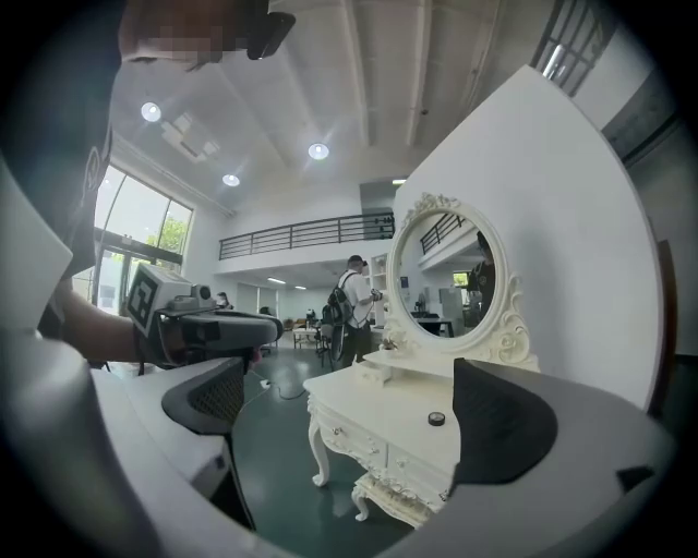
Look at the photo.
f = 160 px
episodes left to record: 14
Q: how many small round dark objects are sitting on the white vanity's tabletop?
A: just one
Q: From where this photo was taken, how far away is the railing at x=305, y=235?
A: Roughly 3.88m.
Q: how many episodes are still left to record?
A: 14 episodes
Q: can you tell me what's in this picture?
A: a fisheye view of a bright, high-ceilinged room with an ornate white vanity and mirror, a person holding a gripper device on the left, and someone with a backpack standing further back.
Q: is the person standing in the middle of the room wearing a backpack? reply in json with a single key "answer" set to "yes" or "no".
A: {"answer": "yes"}
Q: For this image, determine the depth of point x=269, y=374.
A: Roughly 2.36m.
